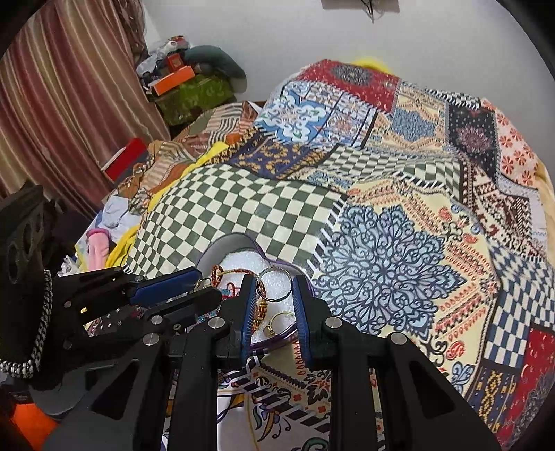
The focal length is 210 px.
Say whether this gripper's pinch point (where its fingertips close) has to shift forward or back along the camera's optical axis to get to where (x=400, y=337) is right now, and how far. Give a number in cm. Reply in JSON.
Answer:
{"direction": "back", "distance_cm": 6.5}

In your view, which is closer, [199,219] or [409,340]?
[409,340]

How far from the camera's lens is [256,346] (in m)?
0.130

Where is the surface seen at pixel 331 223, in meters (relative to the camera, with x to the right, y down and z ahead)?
(0.055, -0.005, 0.187)

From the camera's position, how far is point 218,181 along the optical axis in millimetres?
253

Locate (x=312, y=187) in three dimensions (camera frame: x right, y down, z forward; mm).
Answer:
(44, -44, 220)

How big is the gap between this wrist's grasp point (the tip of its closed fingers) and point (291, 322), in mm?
30

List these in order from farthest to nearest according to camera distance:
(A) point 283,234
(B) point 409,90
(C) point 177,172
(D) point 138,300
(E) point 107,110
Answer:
1. (E) point 107,110
2. (C) point 177,172
3. (B) point 409,90
4. (A) point 283,234
5. (D) point 138,300

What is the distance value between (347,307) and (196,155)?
0.835 metres

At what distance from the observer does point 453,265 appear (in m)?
0.127

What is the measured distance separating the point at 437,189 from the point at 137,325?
293 millimetres

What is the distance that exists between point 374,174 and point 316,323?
220mm

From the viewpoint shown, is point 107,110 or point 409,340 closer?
point 409,340

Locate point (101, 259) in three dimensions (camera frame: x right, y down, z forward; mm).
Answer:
(-512, 90, 497)

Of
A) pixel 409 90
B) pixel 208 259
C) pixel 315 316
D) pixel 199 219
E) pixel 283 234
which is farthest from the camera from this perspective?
pixel 409 90

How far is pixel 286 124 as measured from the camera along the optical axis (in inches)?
14.47

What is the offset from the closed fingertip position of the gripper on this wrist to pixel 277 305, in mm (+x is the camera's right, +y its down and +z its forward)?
(4, 18, 19)

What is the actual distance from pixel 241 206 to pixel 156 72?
162.4cm

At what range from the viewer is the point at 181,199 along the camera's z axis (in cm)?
25.2

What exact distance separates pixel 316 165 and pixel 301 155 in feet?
0.122

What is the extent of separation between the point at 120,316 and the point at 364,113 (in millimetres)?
528

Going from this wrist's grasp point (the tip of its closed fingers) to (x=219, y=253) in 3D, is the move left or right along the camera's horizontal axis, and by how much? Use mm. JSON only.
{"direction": "left", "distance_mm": 45}

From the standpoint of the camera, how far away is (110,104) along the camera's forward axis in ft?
3.576

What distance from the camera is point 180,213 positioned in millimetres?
239

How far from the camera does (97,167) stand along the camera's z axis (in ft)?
3.879

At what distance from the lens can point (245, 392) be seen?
117 mm

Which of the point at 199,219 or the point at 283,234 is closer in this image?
the point at 283,234
